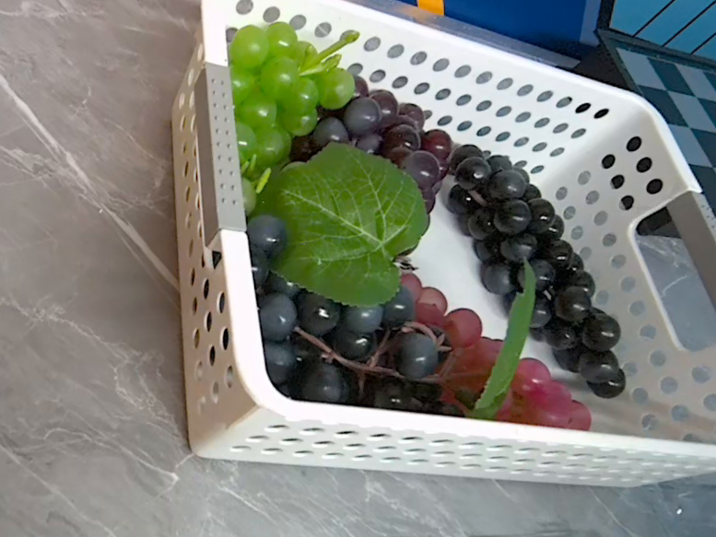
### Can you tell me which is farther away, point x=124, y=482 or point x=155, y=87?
point x=155, y=87

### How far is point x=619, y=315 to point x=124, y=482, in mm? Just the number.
317

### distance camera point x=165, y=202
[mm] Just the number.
318

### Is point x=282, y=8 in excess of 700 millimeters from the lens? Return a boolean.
False

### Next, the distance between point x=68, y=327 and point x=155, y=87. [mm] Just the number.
160

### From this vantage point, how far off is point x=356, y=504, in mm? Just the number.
297

